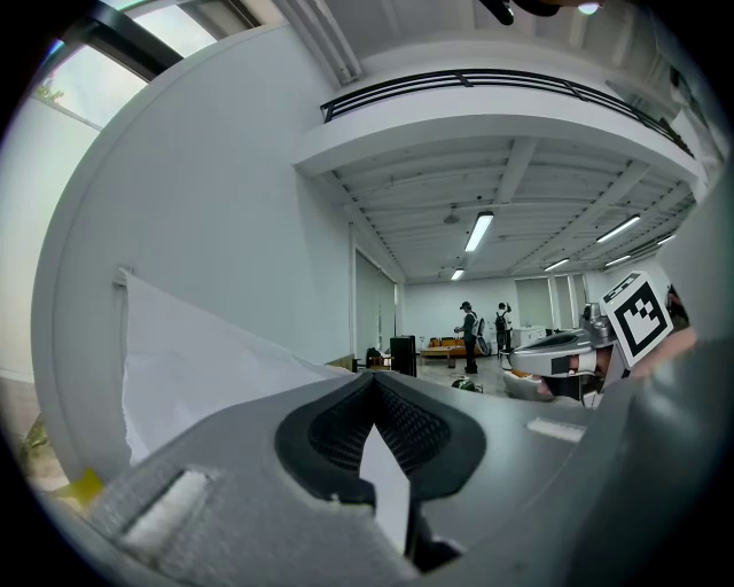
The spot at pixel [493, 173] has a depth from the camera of 1.45 metres.
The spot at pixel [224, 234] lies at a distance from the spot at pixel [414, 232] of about 2.77 metres.
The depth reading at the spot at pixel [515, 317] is 4.12 metres.
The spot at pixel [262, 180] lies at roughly 0.94 metres from the camera.
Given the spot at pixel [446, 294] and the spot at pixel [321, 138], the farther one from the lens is the spot at pixel [446, 294].
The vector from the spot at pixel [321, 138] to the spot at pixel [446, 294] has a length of 4.57 metres.
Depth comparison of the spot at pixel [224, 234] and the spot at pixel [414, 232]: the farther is the spot at pixel [414, 232].
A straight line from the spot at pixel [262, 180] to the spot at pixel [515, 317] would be 6.09 metres long.
